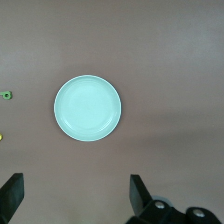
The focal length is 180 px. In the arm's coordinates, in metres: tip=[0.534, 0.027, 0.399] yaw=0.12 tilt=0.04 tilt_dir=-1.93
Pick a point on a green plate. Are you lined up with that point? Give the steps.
Green plate: pixel (87, 108)
Where the gripper would land: (88, 112)
Error right in the image ≈ -0.002 m
Error up in the image ≈ 0.011 m
Image right, in the arm's axes = (cos(yaw), sin(yaw)) = (cos(0.12), sin(0.12)) = (0.993, 0.120)
Image up, in the arm's axes = (-sin(yaw), cos(yaw)) = (-0.120, 0.993)
Move = error right × image right + error up × image up = -0.002 × (0.993, 0.120) + 0.011 × (-0.120, 0.993) = (-0.003, 0.011) m
New position = tip + move = (0.534, 0.027) + (-0.003, 0.011) = (0.531, 0.038) m
Length of the move = √((-0.003)² + 0.011²) = 0.011 m
Lined up (within 0.02 m)? 0.011 < 0.02, so yes
